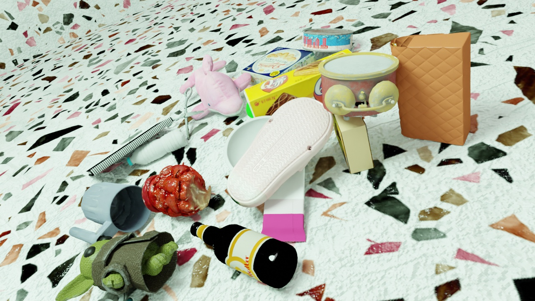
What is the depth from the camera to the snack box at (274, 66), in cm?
101.1
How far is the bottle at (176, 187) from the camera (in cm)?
68.7
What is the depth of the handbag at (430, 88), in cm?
61.1
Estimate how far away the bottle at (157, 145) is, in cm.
86.9
